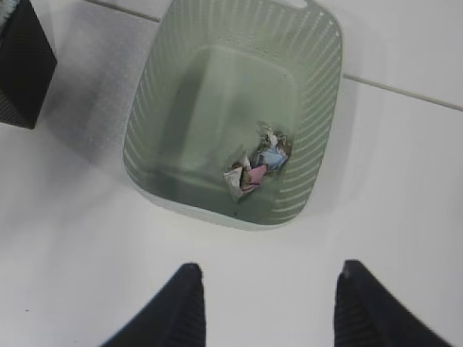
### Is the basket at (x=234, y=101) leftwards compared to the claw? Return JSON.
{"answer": true}

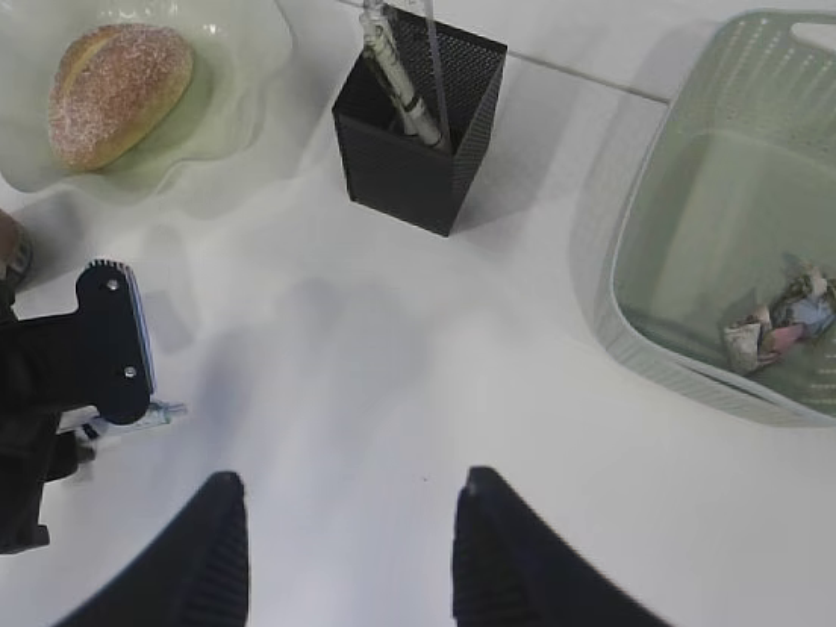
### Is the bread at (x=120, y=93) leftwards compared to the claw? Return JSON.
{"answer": true}

